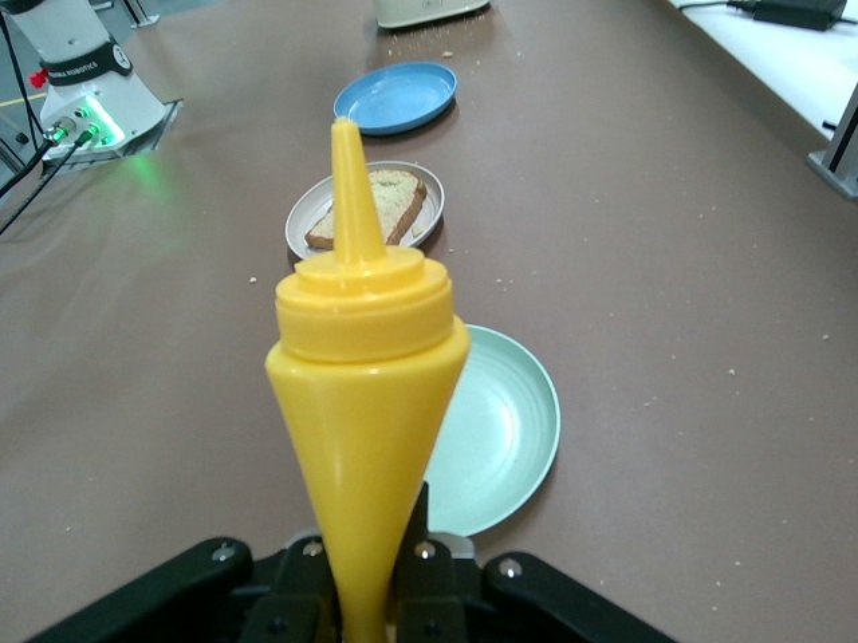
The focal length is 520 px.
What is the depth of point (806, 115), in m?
0.634
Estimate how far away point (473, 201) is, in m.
0.644
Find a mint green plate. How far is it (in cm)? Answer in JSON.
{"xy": [499, 438], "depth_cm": 42.8}
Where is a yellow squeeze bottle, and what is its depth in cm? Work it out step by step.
Pixel: (365, 365)
Endpoints: (267, 358), (445, 409)
Apparent size = sqrt((445 - 267)^2 + (409 - 358)^2) = 185 px
Actual size ≈ 4.0 cm
Depth = focal length * actual size / apparent size = 520 * 4.0 / 185 = 11.2 cm
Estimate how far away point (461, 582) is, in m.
0.112
